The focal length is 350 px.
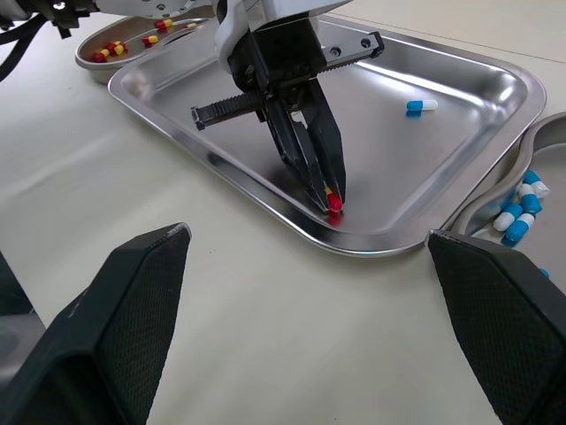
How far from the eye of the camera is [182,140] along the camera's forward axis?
9.30 inches

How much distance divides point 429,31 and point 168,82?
0.27 meters

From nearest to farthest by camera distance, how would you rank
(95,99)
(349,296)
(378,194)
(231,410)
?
1. (231,410)
2. (349,296)
3. (378,194)
4. (95,99)

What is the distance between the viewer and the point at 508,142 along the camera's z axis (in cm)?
19.6

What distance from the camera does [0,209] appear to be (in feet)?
0.80

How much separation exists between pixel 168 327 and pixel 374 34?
192mm

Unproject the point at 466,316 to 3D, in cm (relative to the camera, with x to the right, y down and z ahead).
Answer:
(4.4, 2.4, 8.3)

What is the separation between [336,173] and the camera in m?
0.19

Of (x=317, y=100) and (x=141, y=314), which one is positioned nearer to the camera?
(x=141, y=314)

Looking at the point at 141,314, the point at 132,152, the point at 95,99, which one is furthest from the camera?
the point at 95,99

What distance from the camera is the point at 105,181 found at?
253 millimetres

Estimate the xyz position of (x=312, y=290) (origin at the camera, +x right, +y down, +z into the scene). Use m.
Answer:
(0.015, 0.039, 0.180)

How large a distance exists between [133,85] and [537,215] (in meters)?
0.32

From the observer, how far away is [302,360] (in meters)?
0.16

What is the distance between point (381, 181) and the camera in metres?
0.23

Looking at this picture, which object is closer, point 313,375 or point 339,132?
point 313,375

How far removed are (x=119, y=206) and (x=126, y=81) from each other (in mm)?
136

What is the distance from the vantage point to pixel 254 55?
181 mm

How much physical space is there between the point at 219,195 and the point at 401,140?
13.7cm

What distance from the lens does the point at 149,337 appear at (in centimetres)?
7.1

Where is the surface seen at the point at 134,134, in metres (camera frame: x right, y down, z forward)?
(-0.125, -0.069, 0.288)

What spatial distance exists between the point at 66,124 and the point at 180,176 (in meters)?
0.15

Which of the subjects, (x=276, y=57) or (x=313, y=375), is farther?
(x=276, y=57)
